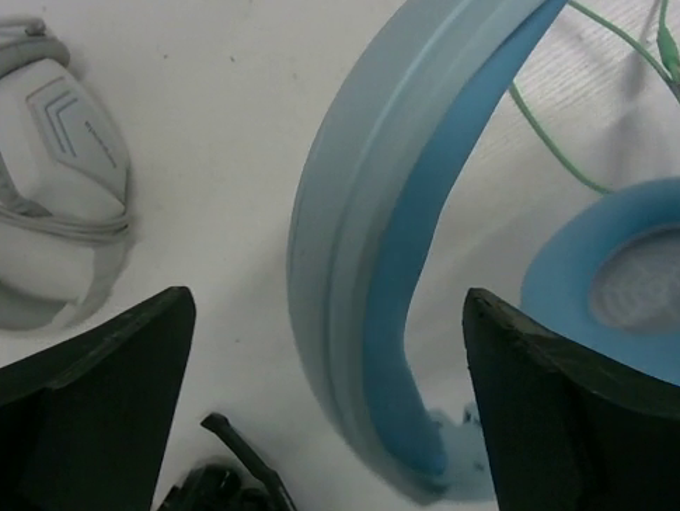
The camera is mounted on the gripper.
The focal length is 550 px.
Relative to the camera, the grey-white headphones located at (x=35, y=174) sits at a depth of 0.338 meters.
The grey-white headphones located at (x=35, y=174) lies at a distance from the point at (x=431, y=309) of about 0.275 meters.
Along the camera's viewing axis, the point at (x=75, y=494) is 0.088 meters out.
The point at (x=422, y=277) is at a depth of 0.393 meters.
The point at (x=422, y=195) lies at a distance from the point at (x=504, y=273) of about 0.291 meters.
Of the point at (x=143, y=317) and the point at (x=431, y=309), the camera is farther from the point at (x=431, y=309).
Relative to the camera, the point at (x=117, y=478) sits at a depth of 0.103 meters.
Comparing how far the point at (x=422, y=195) and the point at (x=504, y=273) are from the camera, the nearer is the point at (x=422, y=195).
